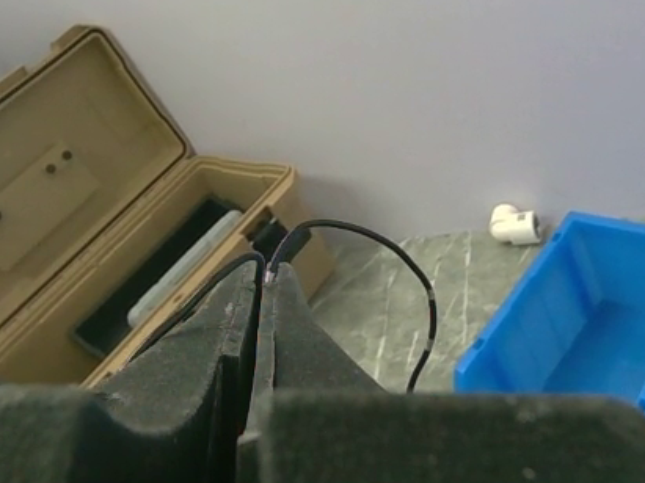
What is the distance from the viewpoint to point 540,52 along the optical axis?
0.69 m

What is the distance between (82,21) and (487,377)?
68.5 cm

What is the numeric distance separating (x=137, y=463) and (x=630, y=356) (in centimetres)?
68.7

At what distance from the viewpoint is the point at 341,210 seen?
37.97 inches

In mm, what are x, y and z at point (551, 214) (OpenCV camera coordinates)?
(273, -34, 828)

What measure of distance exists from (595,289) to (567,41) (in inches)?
9.74

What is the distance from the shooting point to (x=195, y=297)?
74.2 centimetres

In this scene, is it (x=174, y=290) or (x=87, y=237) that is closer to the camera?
(x=174, y=290)

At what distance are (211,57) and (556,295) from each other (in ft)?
1.64

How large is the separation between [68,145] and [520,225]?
1.946 feet

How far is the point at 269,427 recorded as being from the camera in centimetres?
3.3

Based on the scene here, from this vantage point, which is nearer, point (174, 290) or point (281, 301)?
point (281, 301)

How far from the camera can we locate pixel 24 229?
0.87m

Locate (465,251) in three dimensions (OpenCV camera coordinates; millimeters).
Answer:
(176, 11, 858)

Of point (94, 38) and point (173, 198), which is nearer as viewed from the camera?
point (94, 38)

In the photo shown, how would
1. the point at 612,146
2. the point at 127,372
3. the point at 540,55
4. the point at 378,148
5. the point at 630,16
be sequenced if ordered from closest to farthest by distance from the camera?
the point at 127,372
the point at 630,16
the point at 540,55
the point at 612,146
the point at 378,148

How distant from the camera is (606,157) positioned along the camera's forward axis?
2.447 ft

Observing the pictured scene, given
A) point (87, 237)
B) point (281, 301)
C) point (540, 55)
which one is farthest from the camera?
point (87, 237)

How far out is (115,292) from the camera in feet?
3.02

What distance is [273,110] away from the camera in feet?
2.88

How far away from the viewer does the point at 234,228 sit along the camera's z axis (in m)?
0.80

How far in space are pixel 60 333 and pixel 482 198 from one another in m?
0.57

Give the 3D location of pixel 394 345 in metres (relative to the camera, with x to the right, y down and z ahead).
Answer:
(0.082, 0.118, 0.799)
